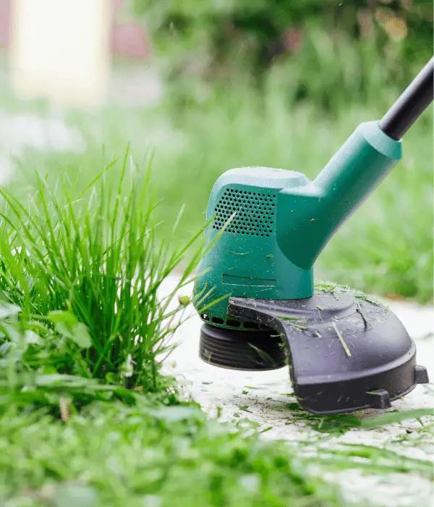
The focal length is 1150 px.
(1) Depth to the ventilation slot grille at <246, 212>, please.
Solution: 111.4 centimetres
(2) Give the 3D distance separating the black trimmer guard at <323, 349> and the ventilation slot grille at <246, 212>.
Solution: 15.6 centimetres
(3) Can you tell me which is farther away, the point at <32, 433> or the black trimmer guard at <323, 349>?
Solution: the black trimmer guard at <323, 349>
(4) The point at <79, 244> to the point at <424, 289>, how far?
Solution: 71.4 centimetres
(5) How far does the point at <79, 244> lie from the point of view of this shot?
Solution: 103.3 centimetres
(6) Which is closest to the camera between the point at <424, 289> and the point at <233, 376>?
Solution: the point at <233, 376>
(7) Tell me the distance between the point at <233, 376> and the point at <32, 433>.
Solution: 37.3 centimetres
